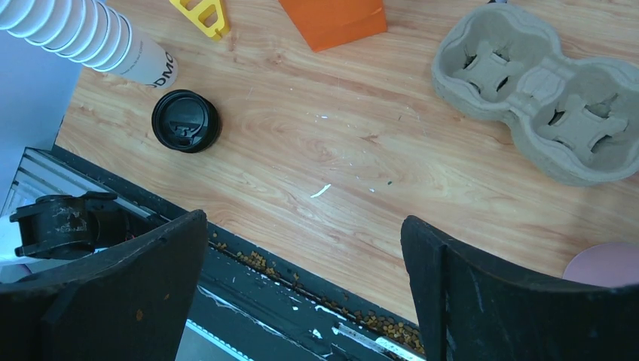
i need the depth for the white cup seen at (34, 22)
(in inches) 13.8
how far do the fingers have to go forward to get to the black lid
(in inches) 11.7
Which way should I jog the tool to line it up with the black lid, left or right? left
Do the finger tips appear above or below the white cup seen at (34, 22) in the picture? below
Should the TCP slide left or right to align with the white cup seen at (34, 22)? left
